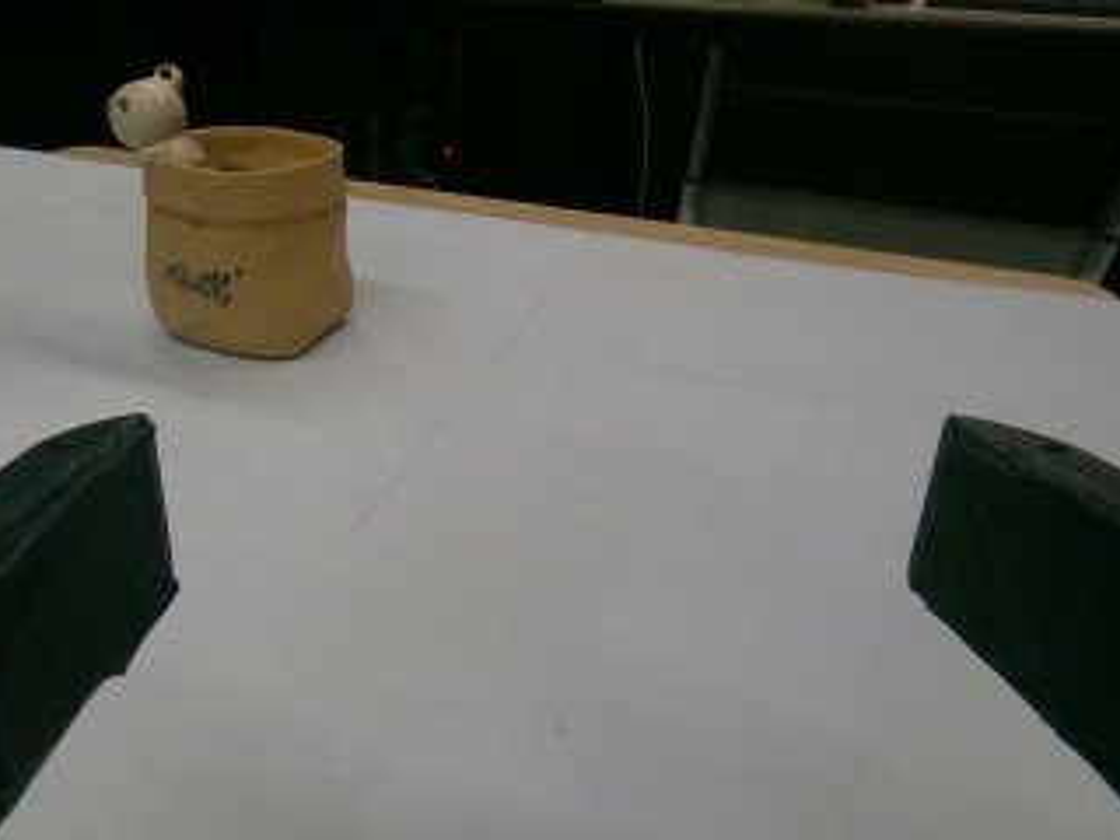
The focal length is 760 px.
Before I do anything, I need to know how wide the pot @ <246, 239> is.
About 0.077 m, judging by the image.
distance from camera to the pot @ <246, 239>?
Maybe 0.282 m.
